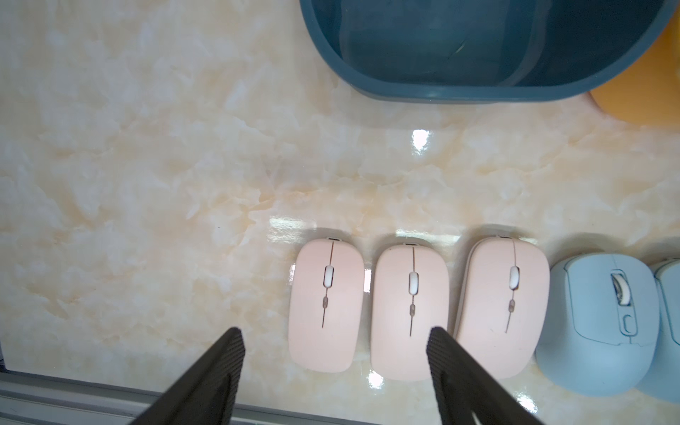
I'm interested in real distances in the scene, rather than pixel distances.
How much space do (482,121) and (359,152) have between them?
91 mm

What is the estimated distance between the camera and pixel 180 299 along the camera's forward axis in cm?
22.0

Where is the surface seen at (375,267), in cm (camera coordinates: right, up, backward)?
(3.2, -4.7, -20.1)

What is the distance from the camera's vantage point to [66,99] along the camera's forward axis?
0.648 ft

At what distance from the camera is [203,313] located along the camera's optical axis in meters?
0.22

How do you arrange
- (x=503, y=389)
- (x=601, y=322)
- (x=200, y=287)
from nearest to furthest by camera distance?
(x=503, y=389) → (x=601, y=322) → (x=200, y=287)

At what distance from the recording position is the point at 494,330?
175 mm

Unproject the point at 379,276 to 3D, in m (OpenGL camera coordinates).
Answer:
(0.032, -0.049, -0.183)

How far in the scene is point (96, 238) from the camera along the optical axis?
217 mm

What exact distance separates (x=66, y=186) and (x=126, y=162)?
6.4cm

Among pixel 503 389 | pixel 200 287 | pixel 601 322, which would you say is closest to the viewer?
pixel 503 389

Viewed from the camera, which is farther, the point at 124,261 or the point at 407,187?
the point at 124,261

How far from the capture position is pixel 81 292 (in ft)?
0.75

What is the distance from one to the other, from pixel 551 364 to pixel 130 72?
15.58 inches

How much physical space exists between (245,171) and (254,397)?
20.4 cm

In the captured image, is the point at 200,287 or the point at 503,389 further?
the point at 200,287

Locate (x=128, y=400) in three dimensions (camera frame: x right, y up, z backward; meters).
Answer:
(-0.209, -0.181, -0.238)

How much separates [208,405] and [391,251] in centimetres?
13.9

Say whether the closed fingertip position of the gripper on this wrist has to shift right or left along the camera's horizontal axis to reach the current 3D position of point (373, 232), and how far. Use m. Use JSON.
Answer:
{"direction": "right", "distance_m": 0.030}

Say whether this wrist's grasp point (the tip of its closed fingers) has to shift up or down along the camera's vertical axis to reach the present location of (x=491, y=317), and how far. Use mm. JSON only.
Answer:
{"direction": "down", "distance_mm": 25}

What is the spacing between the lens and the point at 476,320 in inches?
6.97

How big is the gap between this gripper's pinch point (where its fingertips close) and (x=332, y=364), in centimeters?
13.0

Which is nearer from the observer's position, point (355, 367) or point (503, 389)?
point (503, 389)

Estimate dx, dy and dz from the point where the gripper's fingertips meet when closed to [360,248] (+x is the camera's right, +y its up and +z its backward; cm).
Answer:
(1.9, 1.9, -10.4)

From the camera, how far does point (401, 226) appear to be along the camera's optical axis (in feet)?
0.63

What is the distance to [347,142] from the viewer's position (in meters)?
0.18

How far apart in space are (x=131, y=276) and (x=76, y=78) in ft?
0.53
